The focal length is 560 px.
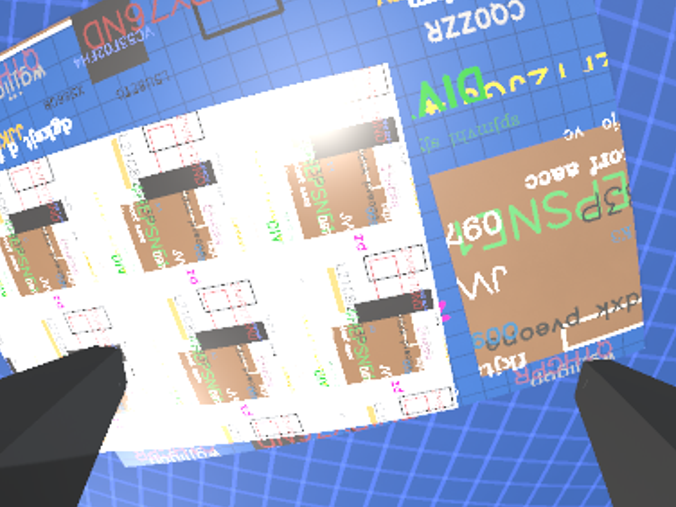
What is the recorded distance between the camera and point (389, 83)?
10.24 inches

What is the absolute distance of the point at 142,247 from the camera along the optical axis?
30.1cm

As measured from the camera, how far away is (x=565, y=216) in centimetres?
28.2

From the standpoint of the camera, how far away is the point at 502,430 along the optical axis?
34.3 centimetres

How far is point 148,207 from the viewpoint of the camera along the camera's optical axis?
29.2 cm

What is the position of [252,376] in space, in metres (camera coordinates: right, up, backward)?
(-0.052, -0.075, -0.331)

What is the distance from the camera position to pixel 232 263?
0.991ft

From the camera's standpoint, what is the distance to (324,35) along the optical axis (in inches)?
9.94

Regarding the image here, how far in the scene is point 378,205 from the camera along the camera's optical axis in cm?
28.5

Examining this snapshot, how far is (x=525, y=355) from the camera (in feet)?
1.042
